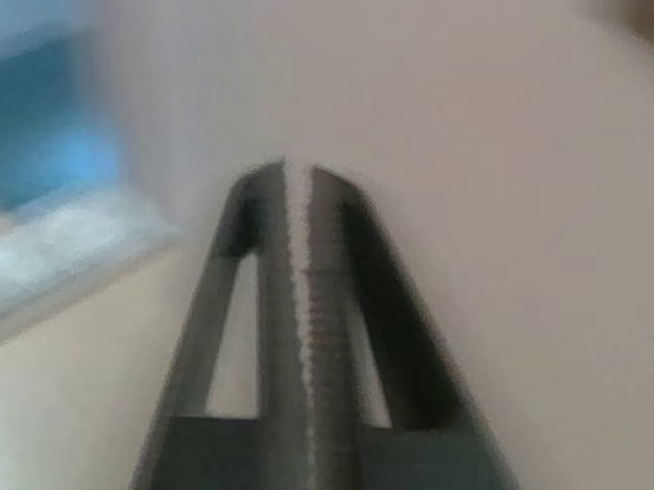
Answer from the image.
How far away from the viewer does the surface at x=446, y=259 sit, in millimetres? 488 millimetres.
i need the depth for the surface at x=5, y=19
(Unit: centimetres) 207.2 centimetres.
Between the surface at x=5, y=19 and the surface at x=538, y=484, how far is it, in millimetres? 2057 millimetres.
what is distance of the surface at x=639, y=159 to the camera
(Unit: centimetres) 32.5 centimetres.
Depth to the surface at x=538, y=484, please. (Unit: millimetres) 487 millimetres.
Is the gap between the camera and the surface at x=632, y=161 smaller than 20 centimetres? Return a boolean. False
